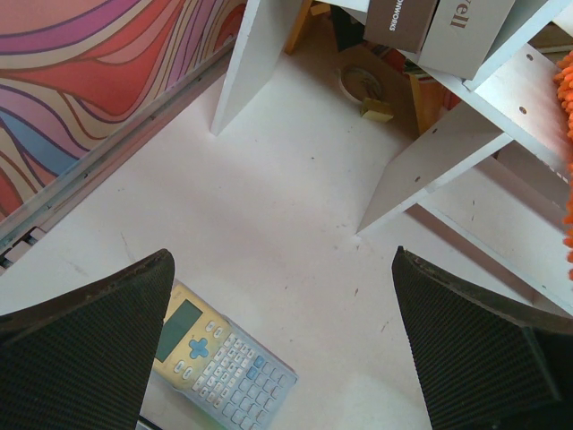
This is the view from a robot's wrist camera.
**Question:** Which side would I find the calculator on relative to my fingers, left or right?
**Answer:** left

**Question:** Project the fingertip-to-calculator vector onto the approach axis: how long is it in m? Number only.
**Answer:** 0.019

